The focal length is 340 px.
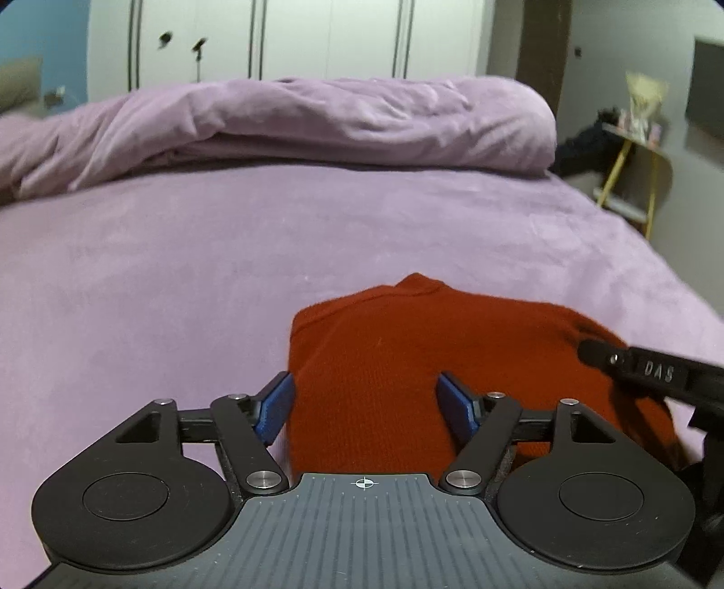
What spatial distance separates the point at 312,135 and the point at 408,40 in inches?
57.46

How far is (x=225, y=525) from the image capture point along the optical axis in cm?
4.8

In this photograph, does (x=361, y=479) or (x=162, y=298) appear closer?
(x=361, y=479)

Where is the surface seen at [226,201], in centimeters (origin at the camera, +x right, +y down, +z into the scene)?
(-17.7, -12.6, 40.0)

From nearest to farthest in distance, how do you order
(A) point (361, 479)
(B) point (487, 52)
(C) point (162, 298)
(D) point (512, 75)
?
(A) point (361, 479) < (C) point (162, 298) < (B) point (487, 52) < (D) point (512, 75)

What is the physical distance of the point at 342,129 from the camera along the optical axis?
514mm

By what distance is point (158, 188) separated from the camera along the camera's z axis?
17.83 inches

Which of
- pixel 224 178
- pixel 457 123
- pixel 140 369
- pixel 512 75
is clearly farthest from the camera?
pixel 512 75

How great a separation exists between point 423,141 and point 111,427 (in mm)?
589

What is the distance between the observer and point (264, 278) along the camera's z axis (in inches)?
10.36

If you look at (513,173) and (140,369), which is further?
(513,173)

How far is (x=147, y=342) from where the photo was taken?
7.72 inches

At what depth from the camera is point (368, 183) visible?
474 mm

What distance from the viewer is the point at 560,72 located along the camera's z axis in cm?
201.4

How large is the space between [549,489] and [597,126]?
92.16 inches

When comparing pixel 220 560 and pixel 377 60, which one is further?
pixel 377 60

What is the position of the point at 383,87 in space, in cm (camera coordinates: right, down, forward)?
(4.1, -42.5, 58.5)

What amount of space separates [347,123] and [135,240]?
38.0cm

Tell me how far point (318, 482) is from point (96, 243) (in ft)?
1.317

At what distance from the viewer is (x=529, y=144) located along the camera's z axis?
1.842ft

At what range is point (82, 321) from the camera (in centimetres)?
20.2

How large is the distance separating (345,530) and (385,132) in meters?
0.588

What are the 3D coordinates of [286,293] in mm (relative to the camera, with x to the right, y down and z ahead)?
(-58, -5, 250)
